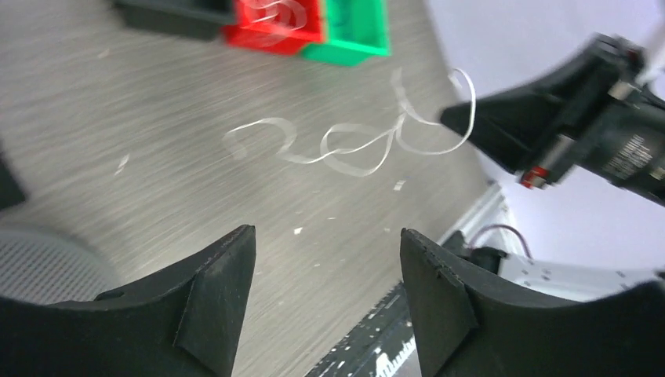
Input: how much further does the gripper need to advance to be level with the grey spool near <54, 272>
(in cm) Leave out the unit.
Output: 6.9
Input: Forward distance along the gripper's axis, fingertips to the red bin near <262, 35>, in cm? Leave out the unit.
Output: 33.9
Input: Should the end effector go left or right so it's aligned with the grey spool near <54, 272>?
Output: left
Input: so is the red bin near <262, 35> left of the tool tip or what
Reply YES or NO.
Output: YES
